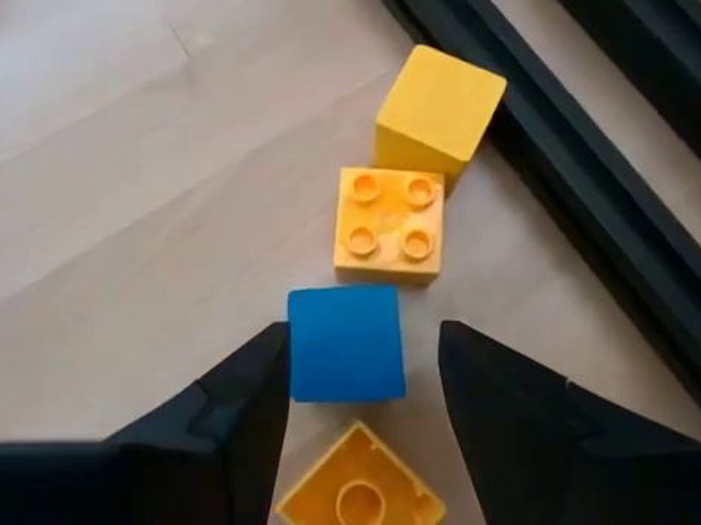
### Any idea how wide the yellow studded brick is?
approximately 32 millimeters

### Hey, how wide's the yellow cube @ (438, 108)?
approximately 31 millimeters

### how far is the black frame rail @ (593, 174) from the blue cube @ (348, 343) in real life
approximately 93 millimeters

